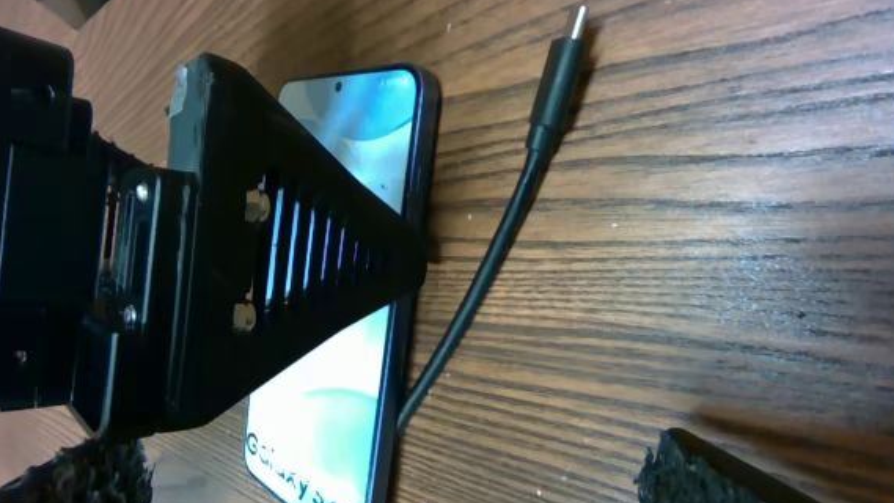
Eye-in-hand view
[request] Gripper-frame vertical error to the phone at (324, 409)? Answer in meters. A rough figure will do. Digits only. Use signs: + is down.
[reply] 0.05
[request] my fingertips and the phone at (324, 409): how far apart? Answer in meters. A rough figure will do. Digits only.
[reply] 0.09
